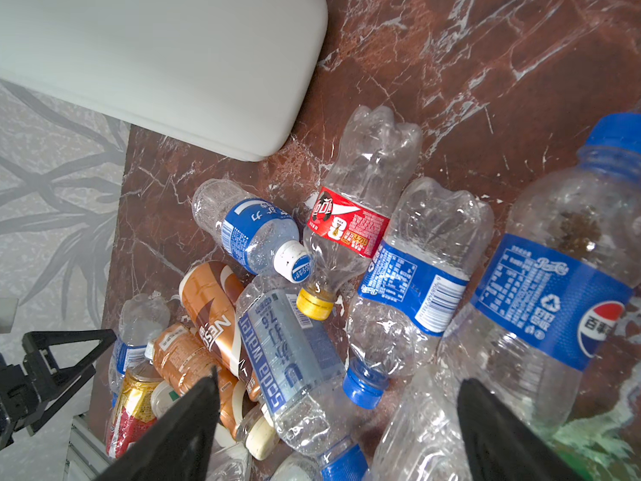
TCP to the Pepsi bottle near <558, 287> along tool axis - 42 mm
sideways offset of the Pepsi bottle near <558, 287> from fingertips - right by 102 mm
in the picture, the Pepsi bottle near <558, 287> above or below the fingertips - above
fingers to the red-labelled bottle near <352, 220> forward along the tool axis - 124 mm
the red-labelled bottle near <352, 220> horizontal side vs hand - right
